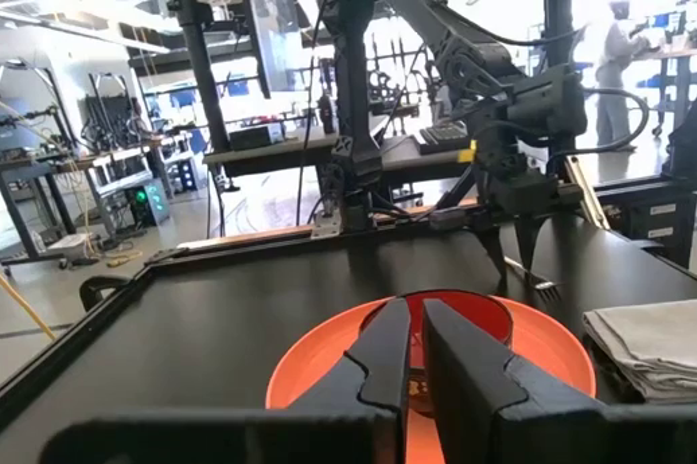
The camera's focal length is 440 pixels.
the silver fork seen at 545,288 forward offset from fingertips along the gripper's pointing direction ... 361 mm
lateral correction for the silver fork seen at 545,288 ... Right
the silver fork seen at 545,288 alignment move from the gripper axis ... Right 183 mm, down 162 mm
